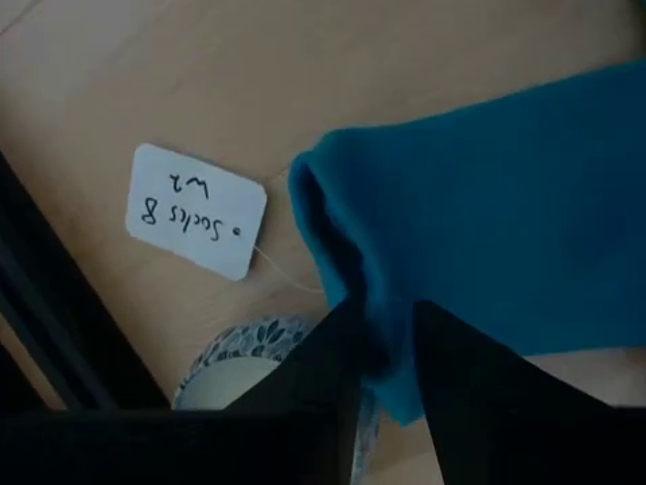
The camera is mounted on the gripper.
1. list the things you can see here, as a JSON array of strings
["teal cloth item", "white handwritten tag on a string", "round container with patterned rim", "black gripper fingers", "black object at left edge", "wood-look surface"]
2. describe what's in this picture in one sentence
A dim view of black gripper fingers over a teal cloth item with a handwritten white tag attached by a thread, lying on a wood-look surface near a round container with a patterned rim.
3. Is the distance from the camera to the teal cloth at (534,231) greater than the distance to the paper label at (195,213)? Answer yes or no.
no
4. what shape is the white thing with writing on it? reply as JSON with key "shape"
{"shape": "rectangle with rounded corners"}
